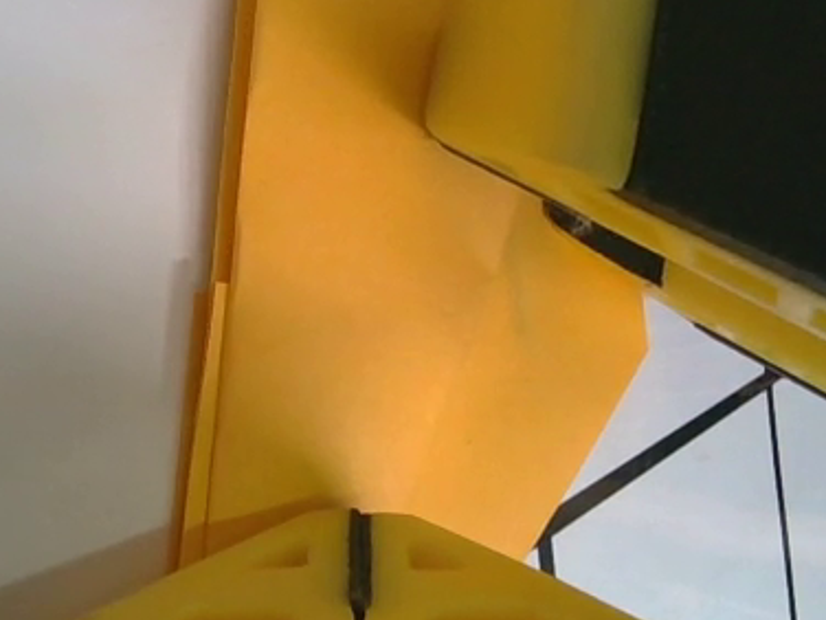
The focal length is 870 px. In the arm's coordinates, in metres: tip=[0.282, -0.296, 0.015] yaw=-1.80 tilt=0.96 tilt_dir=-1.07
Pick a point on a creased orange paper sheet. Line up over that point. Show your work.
Creased orange paper sheet: pixel (411, 350)
Going straight down, the gripper lands at: (304, 544)
Error right in the picture ≈ 0.016 m
Error up in the picture ≈ 0.021 m
Picture right, in the arm's axes = (cos(yaw), sin(yaw)) = (cos(-1.80), sin(-1.80)) = (-0.227, -0.974)
Picture up, in the arm's axes = (-sin(yaw), cos(yaw)) = (0.974, -0.227)
Move = error right × picture right + error up × picture up = 0.016 × (-0.227, -0.974) + 0.021 × (0.974, -0.227) = (0.017, -0.020) m
Target = tip + move = (0.282, -0.296) + (0.017, -0.020) = (0.299, -0.316) m
Distance to move = √(0.017² + (-0.020)²) = 0.026 m
Lined up before the move (within 0.02 m)? 0.026 ≥ 0.02, so no
